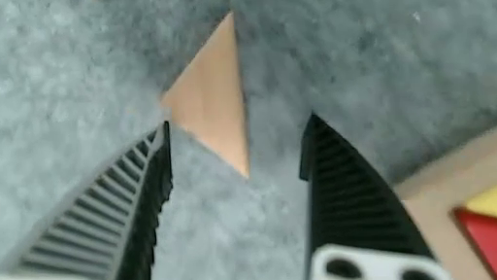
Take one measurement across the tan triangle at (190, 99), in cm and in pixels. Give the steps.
True size ≈ 2.7 cm
Opposite edges: (161, 103), (243, 93)
Size in the image = √((243 - 161)² + (103 - 93)²) = 83 px
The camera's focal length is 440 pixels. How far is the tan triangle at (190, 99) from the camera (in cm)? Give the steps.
Depth = focal length × true size / size in the image = 440 × 2.7 / 83 = 14.3 cm
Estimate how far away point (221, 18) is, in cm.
13.3
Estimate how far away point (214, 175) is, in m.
0.140
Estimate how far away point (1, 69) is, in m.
0.148
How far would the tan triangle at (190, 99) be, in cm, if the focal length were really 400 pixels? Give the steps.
Depth = focal length × true size / size in the image = 400 × 2.7 / 83 = 13.0 cm
